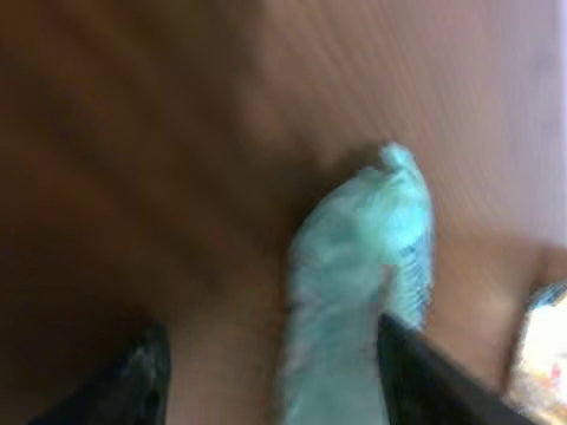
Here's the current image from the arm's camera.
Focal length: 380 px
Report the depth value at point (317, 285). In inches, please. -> 5.0
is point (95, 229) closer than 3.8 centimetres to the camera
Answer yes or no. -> no
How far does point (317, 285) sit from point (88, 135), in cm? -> 8.2
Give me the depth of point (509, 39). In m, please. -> 0.250
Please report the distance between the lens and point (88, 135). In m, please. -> 0.075
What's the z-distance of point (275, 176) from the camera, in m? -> 0.117
